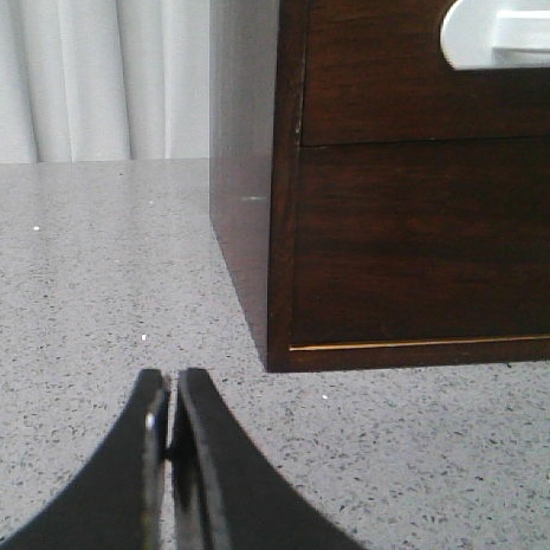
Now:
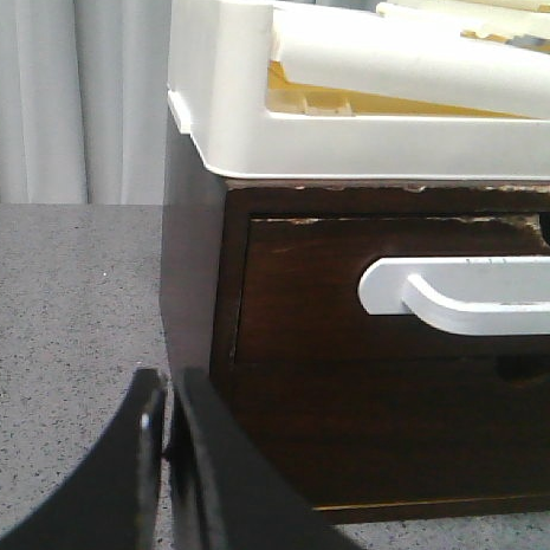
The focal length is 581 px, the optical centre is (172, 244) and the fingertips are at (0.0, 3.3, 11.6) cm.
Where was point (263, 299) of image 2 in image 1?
[330, 56]
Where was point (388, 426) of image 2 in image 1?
[483, 230]
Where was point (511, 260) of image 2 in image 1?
out of view
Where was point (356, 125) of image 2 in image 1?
out of view
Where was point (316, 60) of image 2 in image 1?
out of view
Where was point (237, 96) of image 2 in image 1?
out of view
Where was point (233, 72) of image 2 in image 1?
out of view
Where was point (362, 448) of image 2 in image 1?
[453, 261]
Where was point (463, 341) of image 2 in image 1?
out of view
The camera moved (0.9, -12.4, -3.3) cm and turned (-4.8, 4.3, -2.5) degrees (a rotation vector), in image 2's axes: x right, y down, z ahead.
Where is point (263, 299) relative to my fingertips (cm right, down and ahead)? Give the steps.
Same point in image 1: (330, 56)
Lens distortion: small
With the camera's turn undone = (330, 56) rotated by (4.8, -4.3, 2.5) degrees = (297, 11)
Shift in y = 11 - 299 = -288 px
Pixels from centre = 11 - 244 = -233 px
Depth = (focal length * move down - pixels from centre * move ahead) / shift = (581 * (-12.4) - (-233) * (-3.3)) / (-288) = (-7204.4 - 768.9) / (-288) = -7973.3 / (-288) = 27.7 cm
Right of the camera = (x - centre x) * depth / focal length = (263 - 172) * 27.7 / 581 = 4.3 cm
Down from the camera = (y - centre y) * depth / focal length = (299 - 244) * 27.7 / 581 = 2.6 cm
Offset = (right, down, depth) - fingertips = (4.3, 2.6, 27.7) - (0.0, 3.3, 11.6) = (4.3, -0.7, 16.1) cm
Would closing now pinch that exact spot? no
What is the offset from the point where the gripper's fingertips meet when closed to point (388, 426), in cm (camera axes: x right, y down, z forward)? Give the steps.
Same point in image 1: (483, 230)
Lens distortion: small
With the camera's turn undone = (483, 230) rotated by (4.8, -4.3, 2.5) degrees = (432, 195)
Shift in y = 195 - 426 = -231 px
Pixels from centre = 195 - 244 = -49 px
Depth = (focal length * move down - pixels from centre * move ahead) / shift = (581 * (-12.4) - (-49) * (-3.3)) / (-231) = (-7204.4 - 161.7) / (-231) = -7366.1 / (-231) = 31.9 cm
Right of the camera ≈ 11.7 cm
Down from the camera ≈ 9.9 cm
Offset = (right, down, depth) - fingertips = (11.7, 9.9, 31.9) - (0.0, 3.3, 11.6) = (11.7, 6.6, 20.3) cm
Would closing now pinch that exact spot? no
